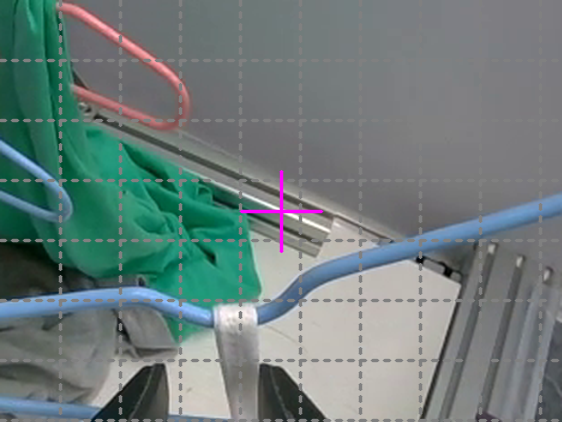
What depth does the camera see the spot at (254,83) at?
67.2 centimeters
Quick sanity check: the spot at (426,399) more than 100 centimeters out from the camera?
nope
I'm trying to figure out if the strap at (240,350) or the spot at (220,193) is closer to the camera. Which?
the strap at (240,350)
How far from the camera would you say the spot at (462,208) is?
69.6 centimeters
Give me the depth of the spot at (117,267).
51.2 centimeters
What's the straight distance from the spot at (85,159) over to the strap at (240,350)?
22.7 centimeters
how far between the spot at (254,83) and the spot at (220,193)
10.8 centimeters
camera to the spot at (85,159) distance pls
34.4 centimeters
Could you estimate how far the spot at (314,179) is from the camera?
73.0 centimeters
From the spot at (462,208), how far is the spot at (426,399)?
19.4 centimeters
